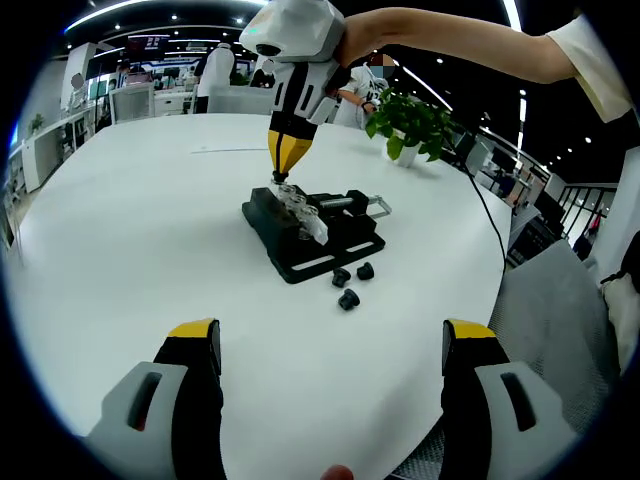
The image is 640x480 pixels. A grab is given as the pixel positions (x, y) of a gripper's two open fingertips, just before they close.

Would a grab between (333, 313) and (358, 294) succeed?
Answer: Yes

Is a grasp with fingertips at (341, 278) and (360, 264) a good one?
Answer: No

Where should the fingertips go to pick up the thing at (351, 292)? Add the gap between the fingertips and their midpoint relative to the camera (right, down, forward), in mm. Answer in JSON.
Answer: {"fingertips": [[316, 288], [380, 316]], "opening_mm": 66, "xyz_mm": [19, 67, 188]}

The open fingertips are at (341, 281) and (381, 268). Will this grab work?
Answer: No

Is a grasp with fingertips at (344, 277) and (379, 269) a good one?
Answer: No

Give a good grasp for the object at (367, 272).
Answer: [[339, 261], [388, 286]]

